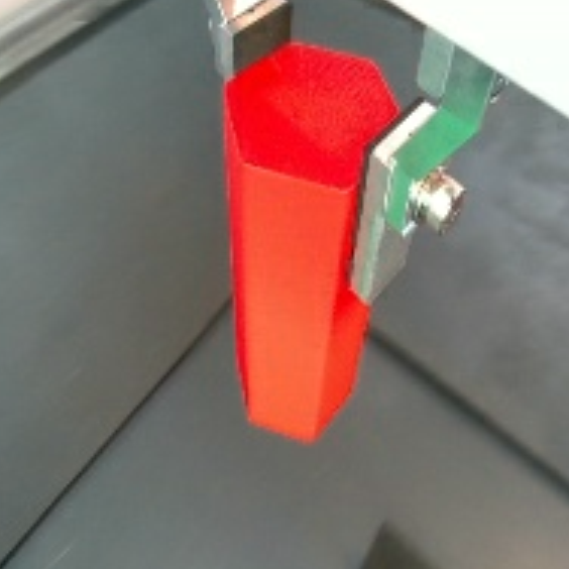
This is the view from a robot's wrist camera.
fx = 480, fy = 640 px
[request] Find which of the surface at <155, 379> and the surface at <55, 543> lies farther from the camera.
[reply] The surface at <155, 379>.
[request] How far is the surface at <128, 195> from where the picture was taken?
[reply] 15.8 inches.
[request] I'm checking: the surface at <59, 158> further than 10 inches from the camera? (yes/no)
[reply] Yes.
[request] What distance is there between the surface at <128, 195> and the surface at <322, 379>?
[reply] 11.8 inches.
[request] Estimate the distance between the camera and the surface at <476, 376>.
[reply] 15.5 inches.
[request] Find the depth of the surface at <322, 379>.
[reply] 6.0 inches.
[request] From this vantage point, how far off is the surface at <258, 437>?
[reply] 15.6 inches.
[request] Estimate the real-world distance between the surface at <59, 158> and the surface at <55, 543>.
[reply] 8.8 inches.
